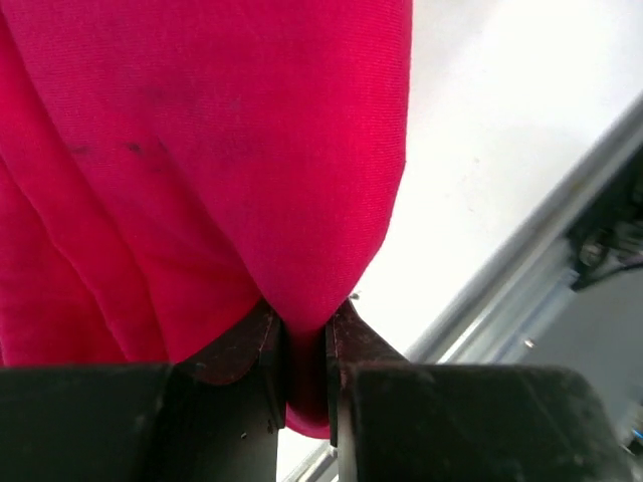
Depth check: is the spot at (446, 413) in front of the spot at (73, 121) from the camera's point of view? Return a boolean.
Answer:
true
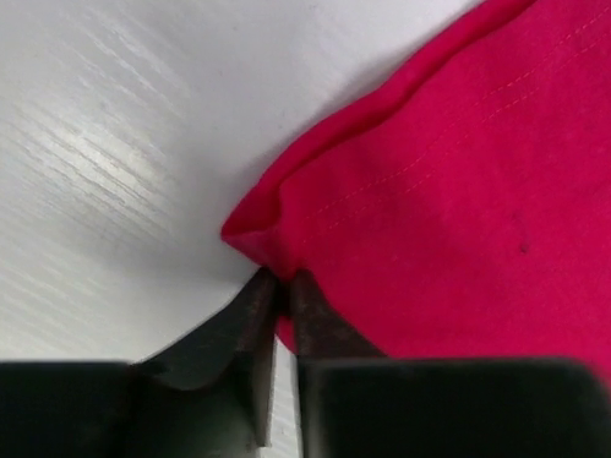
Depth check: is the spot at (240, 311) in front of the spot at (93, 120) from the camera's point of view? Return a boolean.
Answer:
true
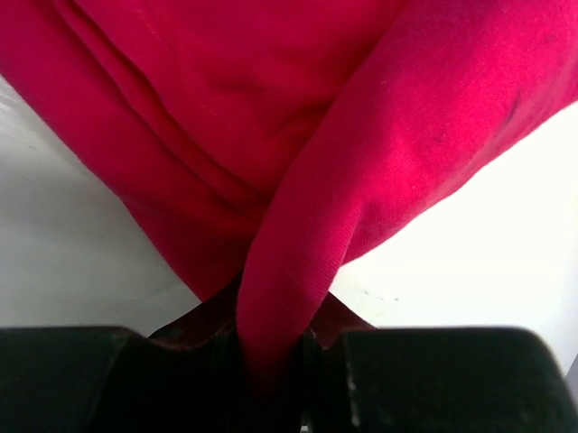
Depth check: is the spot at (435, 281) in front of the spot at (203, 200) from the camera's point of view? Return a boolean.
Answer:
false
